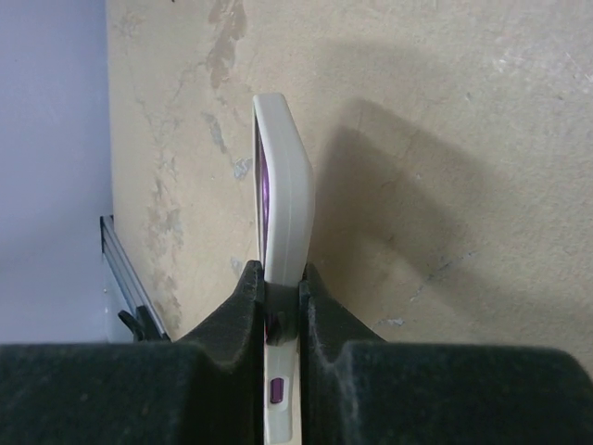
Query: Distance from camera: which is greater, the surface at 384,314 or the surface at 407,353?
Result: The surface at 384,314
Query: Tell me the distance from the viewpoint to the surface at 527,77.
Result: 0.113 meters
Query: At what distance from the camera does the surface at 421,191 appear?
Result: 0.147 meters
